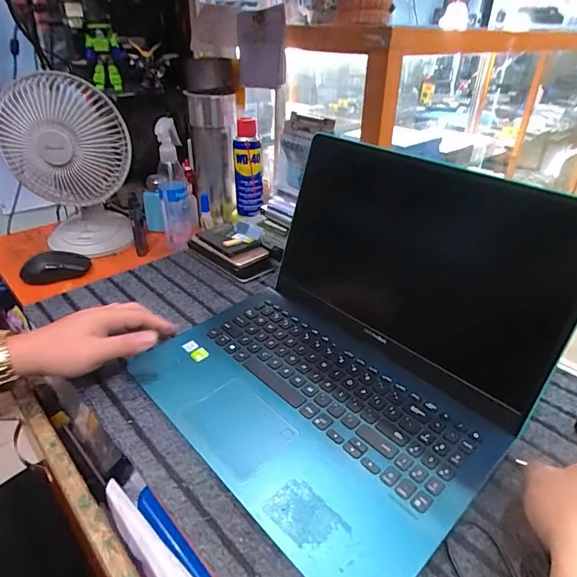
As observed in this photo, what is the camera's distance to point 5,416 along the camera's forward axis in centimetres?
143.2

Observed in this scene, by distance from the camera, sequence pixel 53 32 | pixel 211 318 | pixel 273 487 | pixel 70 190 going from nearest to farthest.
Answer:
1. pixel 273 487
2. pixel 211 318
3. pixel 70 190
4. pixel 53 32

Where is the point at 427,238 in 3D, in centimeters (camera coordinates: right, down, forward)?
(21.4, -7.7, 65.8)

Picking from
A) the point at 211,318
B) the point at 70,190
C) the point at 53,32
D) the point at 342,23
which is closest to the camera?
the point at 211,318

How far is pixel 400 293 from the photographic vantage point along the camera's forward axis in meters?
0.739

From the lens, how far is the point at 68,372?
0.452 m

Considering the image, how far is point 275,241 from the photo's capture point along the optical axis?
717 mm

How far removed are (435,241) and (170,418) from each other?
46.0 centimetres

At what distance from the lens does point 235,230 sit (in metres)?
0.755

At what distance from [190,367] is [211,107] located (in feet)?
1.587

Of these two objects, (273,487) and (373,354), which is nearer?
(273,487)

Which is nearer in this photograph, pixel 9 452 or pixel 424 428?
pixel 424 428

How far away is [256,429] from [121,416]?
0.148 m

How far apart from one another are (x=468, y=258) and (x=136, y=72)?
0.758 meters

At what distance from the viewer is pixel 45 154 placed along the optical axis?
0.693 meters

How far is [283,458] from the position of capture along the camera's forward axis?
39.4cm

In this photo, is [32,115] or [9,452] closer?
[32,115]

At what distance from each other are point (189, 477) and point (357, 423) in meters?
0.168

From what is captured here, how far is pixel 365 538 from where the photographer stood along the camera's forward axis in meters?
0.334

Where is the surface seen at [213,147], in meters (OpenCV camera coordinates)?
(-0.143, -0.270, 0.816)

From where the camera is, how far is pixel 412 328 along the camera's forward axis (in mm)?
756

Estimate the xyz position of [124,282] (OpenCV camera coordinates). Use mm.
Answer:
(-266, -9, 690)

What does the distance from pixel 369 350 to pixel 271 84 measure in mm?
485
